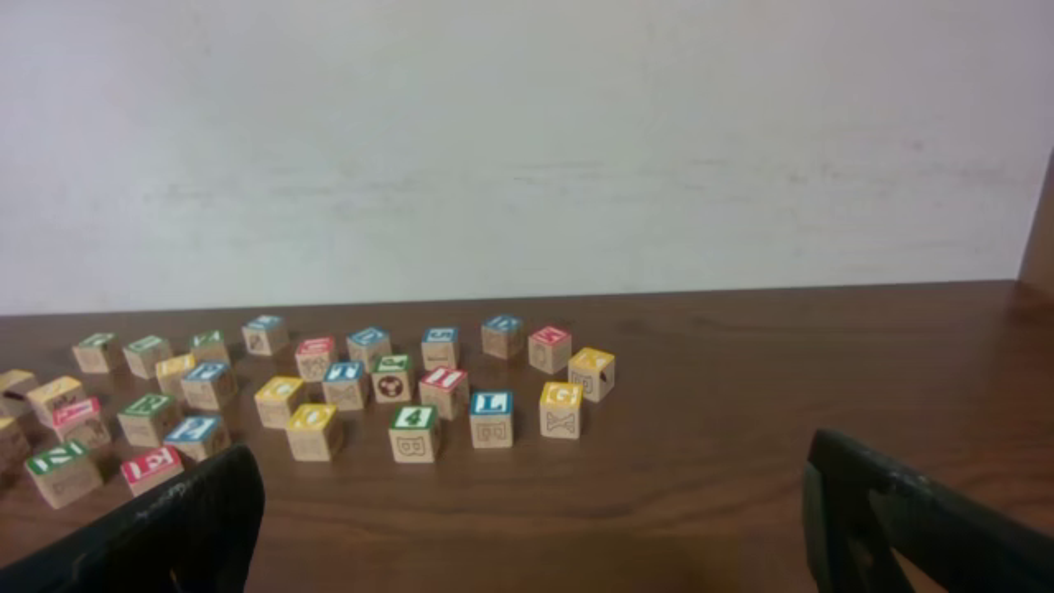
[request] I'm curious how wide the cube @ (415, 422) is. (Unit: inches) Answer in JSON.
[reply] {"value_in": 1.4}
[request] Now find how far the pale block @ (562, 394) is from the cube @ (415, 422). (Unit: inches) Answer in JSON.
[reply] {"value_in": 4.4}
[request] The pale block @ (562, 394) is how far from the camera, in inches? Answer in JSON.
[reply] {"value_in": 16.1}
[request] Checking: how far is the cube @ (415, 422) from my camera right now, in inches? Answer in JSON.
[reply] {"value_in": 15.2}
